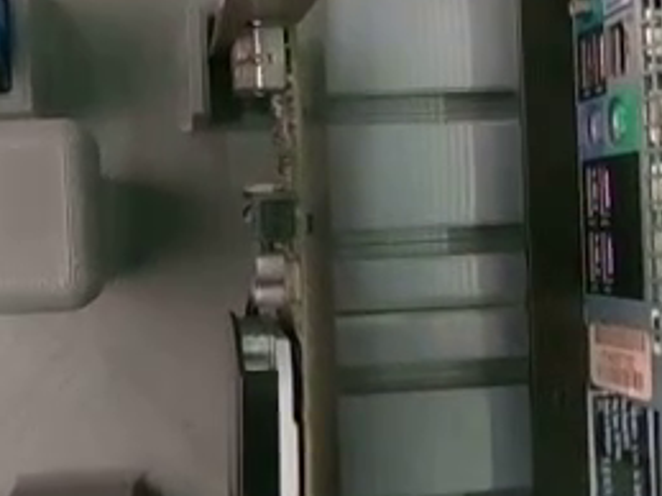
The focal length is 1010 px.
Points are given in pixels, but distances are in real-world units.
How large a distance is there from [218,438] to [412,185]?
9.4 cm

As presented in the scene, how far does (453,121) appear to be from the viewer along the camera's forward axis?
30.3cm

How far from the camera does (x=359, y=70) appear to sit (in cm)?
30.0

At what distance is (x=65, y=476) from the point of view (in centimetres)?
28.4

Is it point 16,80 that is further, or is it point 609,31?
point 609,31

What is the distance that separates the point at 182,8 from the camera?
28.7 cm

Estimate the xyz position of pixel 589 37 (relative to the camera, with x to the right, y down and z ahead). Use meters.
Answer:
(0.069, -0.057, 0.278)

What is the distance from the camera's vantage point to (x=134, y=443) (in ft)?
0.939

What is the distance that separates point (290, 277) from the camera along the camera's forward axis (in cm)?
21.7

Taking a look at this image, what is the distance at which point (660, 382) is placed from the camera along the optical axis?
24.7 cm

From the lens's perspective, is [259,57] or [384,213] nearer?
[259,57]

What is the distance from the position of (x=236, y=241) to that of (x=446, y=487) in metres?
0.097

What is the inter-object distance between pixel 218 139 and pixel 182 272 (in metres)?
0.040

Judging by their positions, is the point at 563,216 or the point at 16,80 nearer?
the point at 16,80

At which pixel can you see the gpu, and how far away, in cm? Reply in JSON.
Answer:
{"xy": [272, 405], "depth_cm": 21.5}

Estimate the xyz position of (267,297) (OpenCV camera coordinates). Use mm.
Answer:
(-14, 11, 223)

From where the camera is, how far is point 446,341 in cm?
30.3

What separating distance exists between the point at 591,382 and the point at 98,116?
15.9cm

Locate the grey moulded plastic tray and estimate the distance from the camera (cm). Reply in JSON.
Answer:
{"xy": [144, 300], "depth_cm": 28.6}
